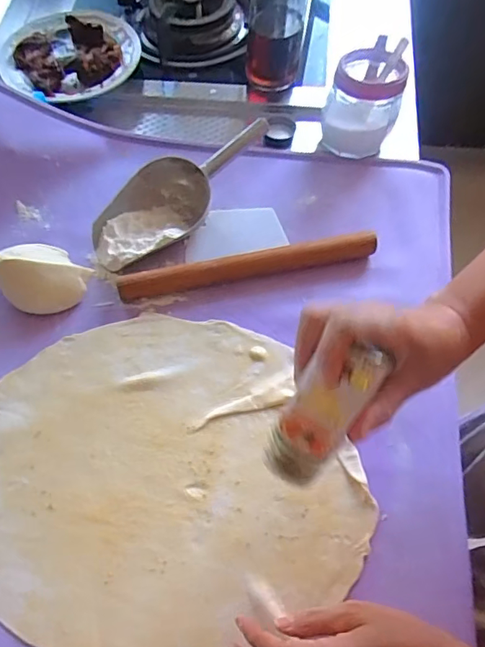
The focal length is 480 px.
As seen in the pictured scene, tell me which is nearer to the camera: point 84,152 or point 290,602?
point 290,602

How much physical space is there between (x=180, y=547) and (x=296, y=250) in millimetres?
327

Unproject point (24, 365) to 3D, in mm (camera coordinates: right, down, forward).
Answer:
(-224, 43, 471)

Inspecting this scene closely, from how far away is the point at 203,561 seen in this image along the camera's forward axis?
1.278 ft

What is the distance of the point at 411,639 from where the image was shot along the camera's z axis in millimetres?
329

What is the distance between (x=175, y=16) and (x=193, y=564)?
2.283 feet

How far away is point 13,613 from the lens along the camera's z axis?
35.5 centimetres

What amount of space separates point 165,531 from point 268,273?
291 millimetres

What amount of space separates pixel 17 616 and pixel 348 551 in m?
0.282

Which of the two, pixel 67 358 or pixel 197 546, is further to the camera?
pixel 67 358

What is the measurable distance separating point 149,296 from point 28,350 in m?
0.141

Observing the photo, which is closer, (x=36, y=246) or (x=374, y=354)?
(x=374, y=354)

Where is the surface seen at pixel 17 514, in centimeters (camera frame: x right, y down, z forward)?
(-20.2, 17.2, 39.8)

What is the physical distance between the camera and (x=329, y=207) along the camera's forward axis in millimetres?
606

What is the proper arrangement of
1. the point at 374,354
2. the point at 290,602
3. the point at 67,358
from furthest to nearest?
the point at 67,358, the point at 290,602, the point at 374,354

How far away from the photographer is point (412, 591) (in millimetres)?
391

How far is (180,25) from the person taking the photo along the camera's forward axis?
70.6 centimetres

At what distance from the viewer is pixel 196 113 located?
687 millimetres

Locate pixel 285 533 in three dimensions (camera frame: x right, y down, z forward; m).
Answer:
(0.037, 0.182, 0.407)

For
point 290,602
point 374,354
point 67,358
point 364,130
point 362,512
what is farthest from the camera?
point 364,130

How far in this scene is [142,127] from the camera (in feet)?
2.194

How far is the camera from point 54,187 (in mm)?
594

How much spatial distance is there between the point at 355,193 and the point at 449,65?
1.302 meters
